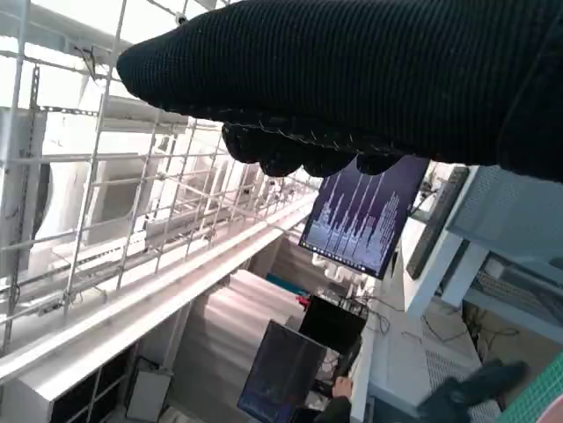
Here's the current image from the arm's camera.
Operator: Give me the depth of point (294, 35). Say it as you would aloud.
Robot: Six centimetres
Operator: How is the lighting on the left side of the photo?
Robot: Very bright and washed out.
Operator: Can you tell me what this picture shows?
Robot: It shows a tilted view of a cluttered workspace with a white wire grid, several screens and white furniture, with a black ribbed object across the top.
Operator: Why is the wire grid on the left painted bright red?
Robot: The wire grid isn't red; it's white.
